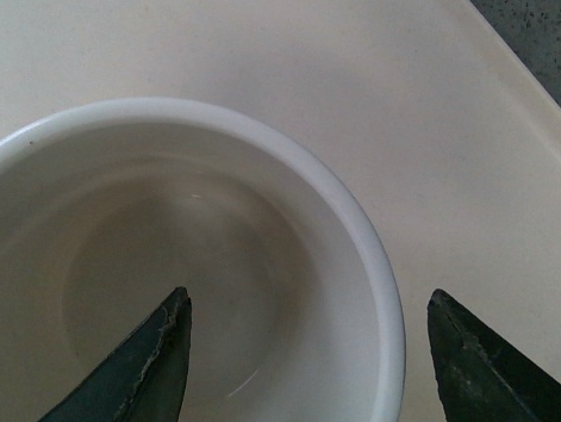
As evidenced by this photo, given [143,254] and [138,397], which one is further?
[143,254]

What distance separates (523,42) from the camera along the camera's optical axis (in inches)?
8.08

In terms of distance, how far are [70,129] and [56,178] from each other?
20 millimetres

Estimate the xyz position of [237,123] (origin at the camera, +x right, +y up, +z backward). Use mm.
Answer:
(-8, 17, -90)

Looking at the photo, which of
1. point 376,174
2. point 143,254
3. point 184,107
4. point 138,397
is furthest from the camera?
point 376,174

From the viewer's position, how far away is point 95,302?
0.16 m

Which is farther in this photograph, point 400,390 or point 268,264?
point 268,264

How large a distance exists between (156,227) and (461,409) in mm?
116

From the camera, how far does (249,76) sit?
0.595 ft

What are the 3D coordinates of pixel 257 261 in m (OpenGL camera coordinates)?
(-0.008, -0.018, -0.173)

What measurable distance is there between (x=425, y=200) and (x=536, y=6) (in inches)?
4.18

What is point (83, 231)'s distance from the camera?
6.21 inches

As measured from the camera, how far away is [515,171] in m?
0.20

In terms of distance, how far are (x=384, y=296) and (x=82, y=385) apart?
0.175ft

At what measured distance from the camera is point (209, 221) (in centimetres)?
17.2

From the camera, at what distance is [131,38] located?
0.17m

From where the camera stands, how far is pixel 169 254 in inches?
6.62

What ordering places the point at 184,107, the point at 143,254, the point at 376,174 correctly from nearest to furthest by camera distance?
the point at 184,107, the point at 143,254, the point at 376,174

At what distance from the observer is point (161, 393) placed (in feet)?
0.26

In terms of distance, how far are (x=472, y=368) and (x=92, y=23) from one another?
0.553 feet

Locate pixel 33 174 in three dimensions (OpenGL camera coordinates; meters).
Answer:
(-0.049, 0.007, -0.092)

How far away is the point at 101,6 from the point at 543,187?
0.19m

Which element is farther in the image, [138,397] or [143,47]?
[143,47]
